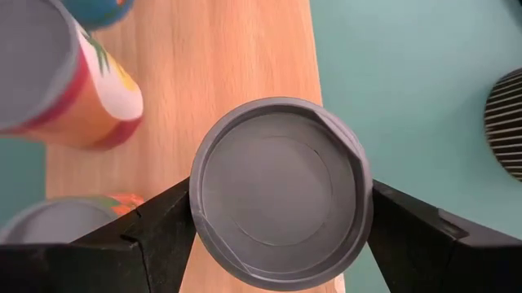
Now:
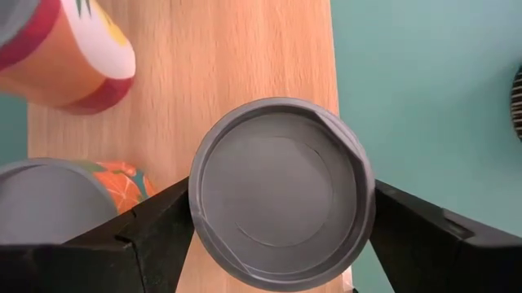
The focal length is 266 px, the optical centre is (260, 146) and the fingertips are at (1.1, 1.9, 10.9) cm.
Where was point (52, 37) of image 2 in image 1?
[81, 97]
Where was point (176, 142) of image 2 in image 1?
[180, 173]
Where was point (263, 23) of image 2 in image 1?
[256, 65]
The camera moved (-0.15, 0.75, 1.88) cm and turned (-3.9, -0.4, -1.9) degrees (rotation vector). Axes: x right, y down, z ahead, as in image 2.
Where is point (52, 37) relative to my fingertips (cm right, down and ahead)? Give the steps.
In image 1: (81, 97)
Lens distortion: small
Corrected for the turn = (81, 97) rotated by (3.9, 0.4, 1.9) degrees = (83, 72)
Shift in y = 72 - 37 = 35 px
Pixels from centre = 72 - 146 = -74 px
Depth = (focal length · move down - pixels from centre · move ahead) / shift = (266 · 0.75 - (-74) · 1.88) / 35 = (199.5 - (-139.12)) / 35 = 338.62 / 35 = 9.7 cm
Right of the camera = (x - centre x) · depth / focal length = (52 - 260) · 9.7 / 266 = -7.6 cm
Down from the camera = (y - centre y) · depth / focal length = (37 - 146) · 9.7 / 266 = -4.0 cm
Offset = (right, down, depth) - fingertips = (-7.6, -4.0, 9.7) - (1.1, 1.9, 10.9) = (-8.7, -5.9, -1.2) cm
Between the fingers? no
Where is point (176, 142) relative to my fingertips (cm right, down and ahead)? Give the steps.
In image 1: (180, 173)
Lens distortion: small, but the point shifts too little to triangulate reliably
Depth by eye ≈ 16.9 cm
Right of the camera = (x - centre x) · depth / focal length = (176 - 260) · 16.9 / 266 = -5.3 cm
Down from the camera = (y - centre y) · depth / focal length = (142 - 146) · 16.9 / 266 = -0.3 cm
Offset = (right, down, depth) - fingertips = (-5.3, -0.3, 16.9) - (1.1, 1.9, 10.9) = (-6.4, -2.2, 6.0) cm
Between the fingers? no
